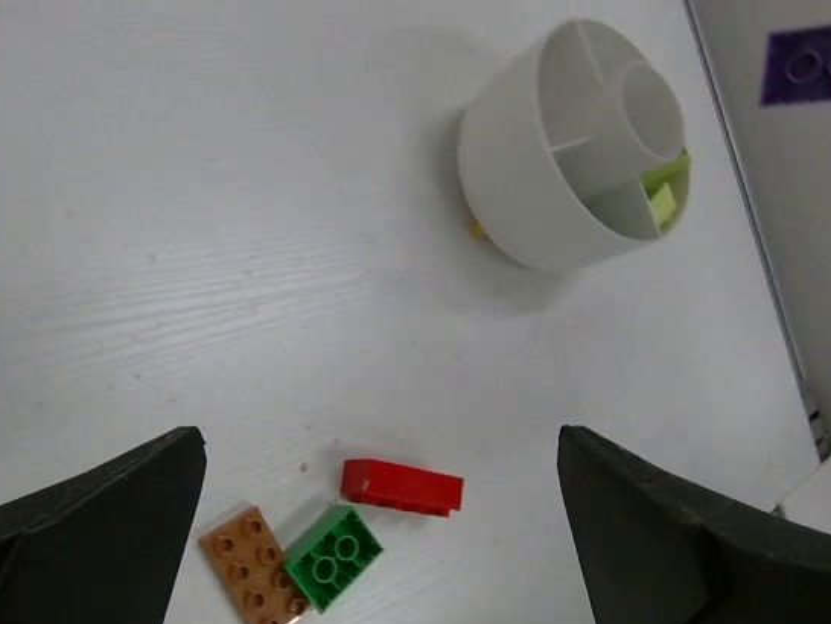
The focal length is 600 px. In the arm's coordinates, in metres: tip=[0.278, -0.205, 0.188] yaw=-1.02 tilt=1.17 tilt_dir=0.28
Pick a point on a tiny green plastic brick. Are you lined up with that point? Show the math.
Tiny green plastic brick: at (337, 548)
Spot straight below the gripper: (199, 469)
Gap right in the image ~ 0.068 m
Gap up in the image ~ -0.040 m
Image right, in the arm's axes = (cos(yaw), sin(yaw)) = (cos(-1.02), sin(-1.02)) = (0.523, -0.852)
Image up, in the arm's axes = (-sin(yaw), cos(yaw)) = (0.852, 0.523)
Move = gap right * image right + gap up * image up = 0.068 * (0.523, -0.852) + (-0.040) * (0.852, 0.523) = (0.001, -0.079) m
New position = tip + move = (0.278, -0.205) + (0.001, -0.079) = (0.279, -0.284) m
Length of the move = sqrt(0.001**2 + (-0.079)**2) = 0.079 m
Lined up (within 0.02 m)? 0.079 >= 0.02, so no
